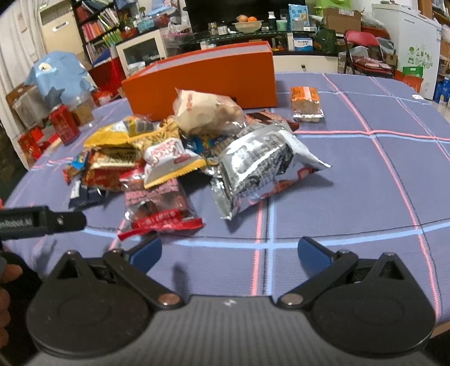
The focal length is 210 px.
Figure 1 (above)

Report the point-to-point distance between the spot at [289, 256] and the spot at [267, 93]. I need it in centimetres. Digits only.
27

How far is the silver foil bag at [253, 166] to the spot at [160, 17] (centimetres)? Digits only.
197

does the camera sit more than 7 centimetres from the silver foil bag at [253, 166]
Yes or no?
Yes

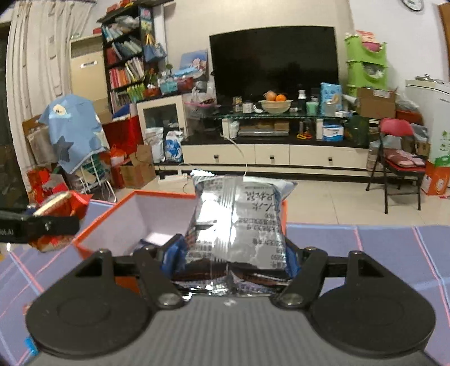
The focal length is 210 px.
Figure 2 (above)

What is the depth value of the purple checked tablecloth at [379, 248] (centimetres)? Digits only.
30

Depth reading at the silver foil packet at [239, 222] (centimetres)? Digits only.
11

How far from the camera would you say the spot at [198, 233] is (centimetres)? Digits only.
11

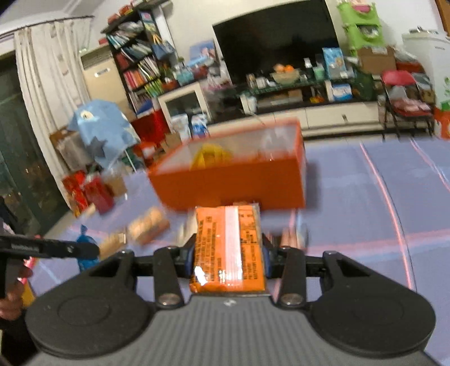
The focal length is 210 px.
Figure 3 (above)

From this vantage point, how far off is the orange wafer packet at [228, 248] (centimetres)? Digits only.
11

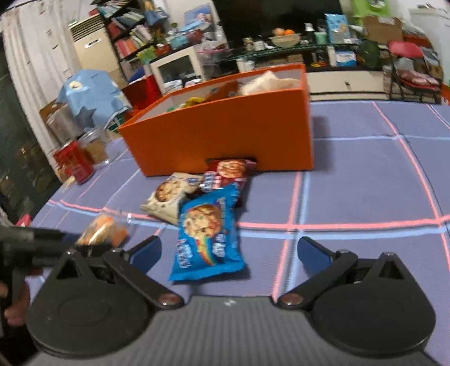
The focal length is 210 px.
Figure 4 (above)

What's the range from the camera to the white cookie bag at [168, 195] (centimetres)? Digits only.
25

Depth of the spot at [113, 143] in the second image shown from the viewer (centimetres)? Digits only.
168

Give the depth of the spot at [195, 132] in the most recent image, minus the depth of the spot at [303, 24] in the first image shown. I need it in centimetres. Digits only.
-87

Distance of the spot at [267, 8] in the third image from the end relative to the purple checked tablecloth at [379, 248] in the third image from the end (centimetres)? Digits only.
205

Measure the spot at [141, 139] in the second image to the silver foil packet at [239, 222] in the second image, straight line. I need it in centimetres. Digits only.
188

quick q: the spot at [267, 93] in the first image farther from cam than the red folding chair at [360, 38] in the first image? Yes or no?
No

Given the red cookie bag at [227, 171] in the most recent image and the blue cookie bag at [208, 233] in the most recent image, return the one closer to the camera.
blue cookie bag

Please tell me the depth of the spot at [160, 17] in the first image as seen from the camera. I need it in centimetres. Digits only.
132

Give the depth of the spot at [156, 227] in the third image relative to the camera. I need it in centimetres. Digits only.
37

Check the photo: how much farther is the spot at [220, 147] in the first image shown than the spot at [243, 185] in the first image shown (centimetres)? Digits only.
4

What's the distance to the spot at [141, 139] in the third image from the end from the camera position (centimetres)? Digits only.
174

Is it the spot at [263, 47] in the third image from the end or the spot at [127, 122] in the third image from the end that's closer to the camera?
spot at [263, 47] in the third image from the end

